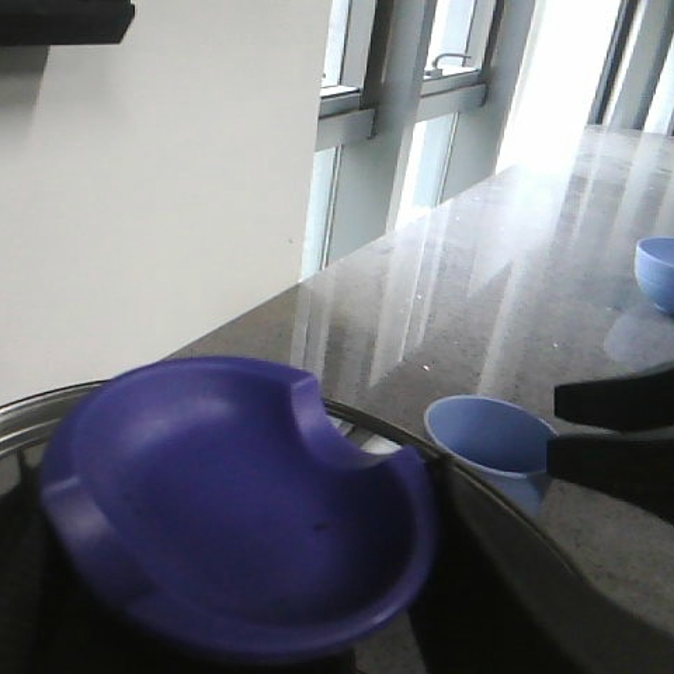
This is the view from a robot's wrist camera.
<question>Jaw opening for the purple curved lid at (233, 513)?</question>
<answer>About 5.3 centimeters across.</answer>
<question>From this vantage point, how far off is the purple curved lid at (233, 513)?</question>
<answer>It's roughly 10.0 centimeters from the lens.</answer>
